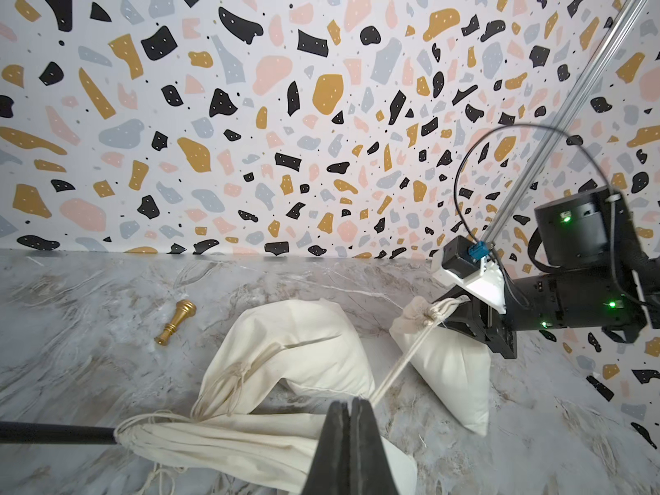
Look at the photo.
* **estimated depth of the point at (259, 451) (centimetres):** 23.8
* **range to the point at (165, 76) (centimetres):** 42.8
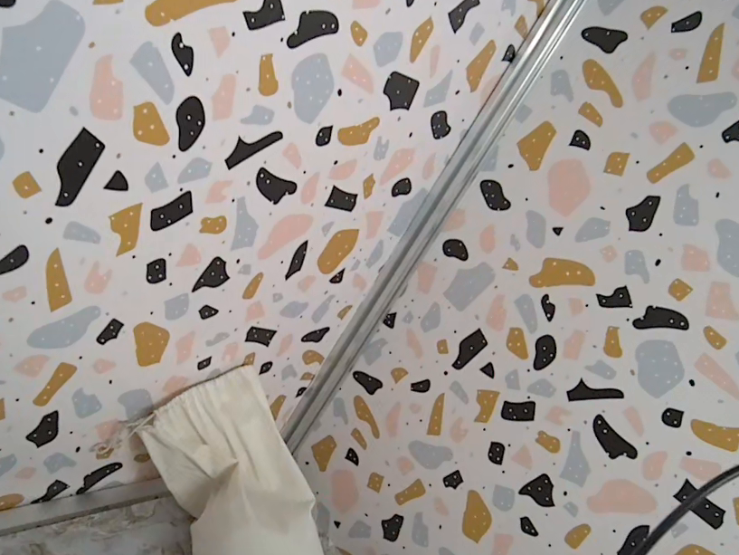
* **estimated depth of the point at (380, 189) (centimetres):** 75.5
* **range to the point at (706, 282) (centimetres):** 69.2
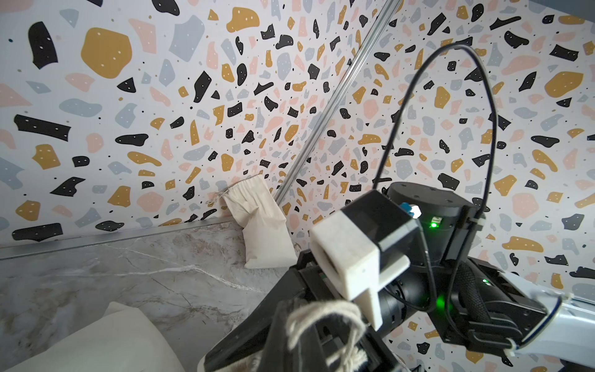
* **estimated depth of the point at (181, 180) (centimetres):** 51.8
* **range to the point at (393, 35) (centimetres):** 70.0
